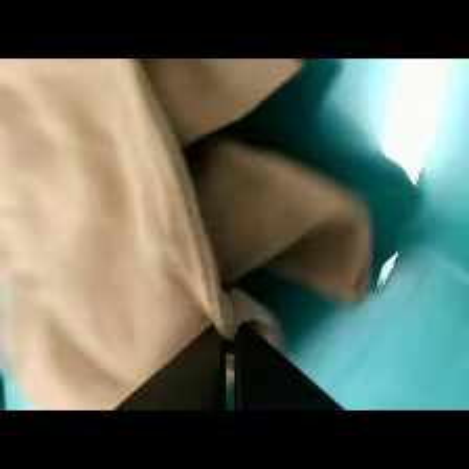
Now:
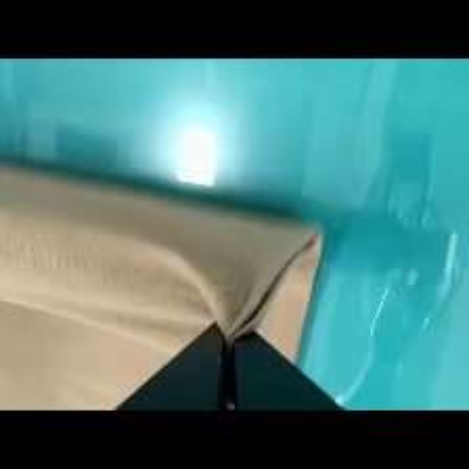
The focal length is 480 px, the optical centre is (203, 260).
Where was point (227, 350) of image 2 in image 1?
on the gripper
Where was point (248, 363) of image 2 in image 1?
on the gripper
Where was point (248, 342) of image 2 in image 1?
on the gripper
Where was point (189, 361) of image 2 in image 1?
on the gripper
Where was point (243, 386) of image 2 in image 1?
on the gripper
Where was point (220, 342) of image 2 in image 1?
on the gripper
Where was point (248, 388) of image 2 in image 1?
on the gripper
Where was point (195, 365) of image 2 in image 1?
on the gripper
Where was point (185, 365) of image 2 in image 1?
on the gripper
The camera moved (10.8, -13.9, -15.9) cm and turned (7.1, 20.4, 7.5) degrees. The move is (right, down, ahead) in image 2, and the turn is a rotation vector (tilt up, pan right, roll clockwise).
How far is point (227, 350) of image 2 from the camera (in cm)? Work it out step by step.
Match in image 1: it moves with the camera, so can't triangulate
Depth ~ 14.0 cm
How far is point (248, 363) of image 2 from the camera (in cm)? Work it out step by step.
Match in image 1: it moves with the camera, so can't triangulate
Depth ~ 13.2 cm
